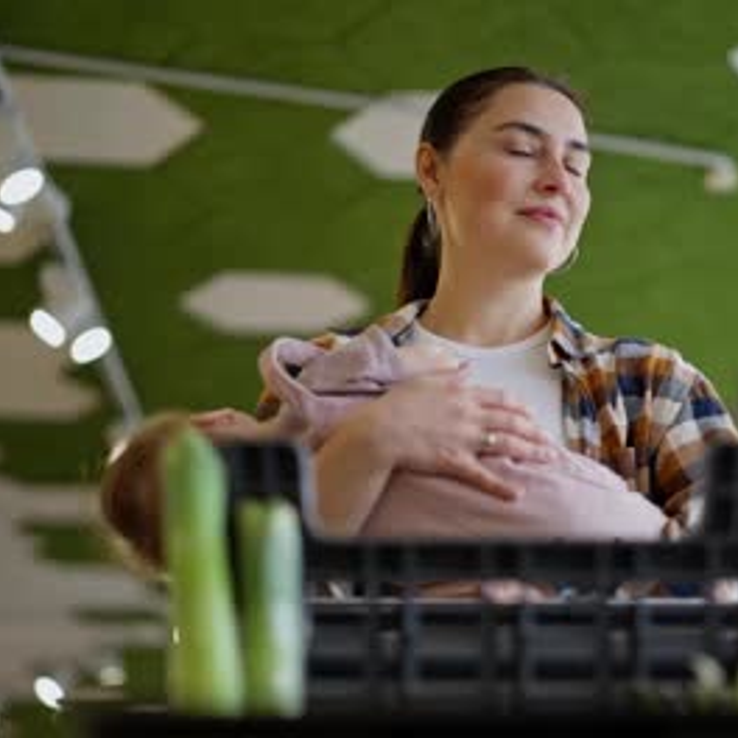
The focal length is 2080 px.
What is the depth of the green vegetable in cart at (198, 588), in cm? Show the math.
Opposite edges: (196, 429), (202, 715)
True size ≈ 14.8 cm
Apparent size = √((202 − 196)² + (715 − 429)²) = 286 px
Distance = focal length × true size / apparent size = 2080 × 14.8 / 286 = 107.6 cm
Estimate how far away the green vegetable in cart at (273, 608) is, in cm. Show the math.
Opposite edges: (270, 498), (277, 716)
True size ≈ 11.7 cm
Apparent size = √((277 − 270)² + (716 − 498)²) = 218 px
Distance = focal length × true size / apparent size = 2080 × 11.7 / 218 = 111.6 cm
